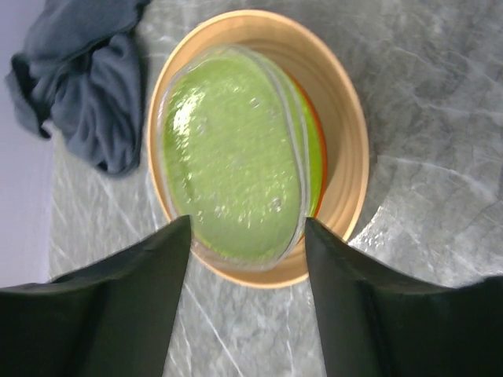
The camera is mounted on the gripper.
<question>how far ahead along the gripper direction is the lime green plate at (228, 157)</question>
<answer>7.5 centimeters.</answer>
<question>distance from fingertips to the crumpled grey-blue cloth at (78, 78)?</question>
<answer>27.9 centimeters.</answer>
<question>The gripper needs to line up with the large tan-yellow plate at (346, 157); what side-to-side move does that take?</question>
<answer>Right by 6.0 centimeters.</answer>
<question>How far is it, along the gripper's heading, from the fingertips to the large tan-yellow plate at (346, 157)?</question>
<answer>5.7 centimeters.</answer>
<question>Is the closest approach of the TCP's axis to the lime green plate at (228, 157) within 1 centimeter?</question>
<answer>No.</answer>
